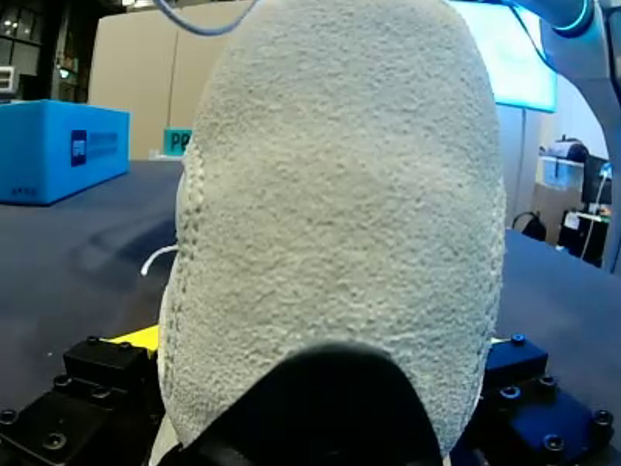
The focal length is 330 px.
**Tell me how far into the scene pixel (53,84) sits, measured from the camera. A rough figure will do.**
391 centimetres

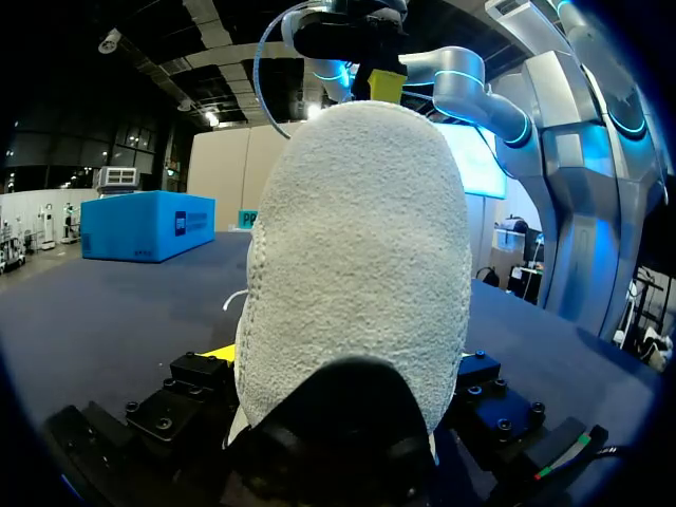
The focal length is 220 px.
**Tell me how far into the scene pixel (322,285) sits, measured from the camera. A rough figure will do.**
5 centimetres

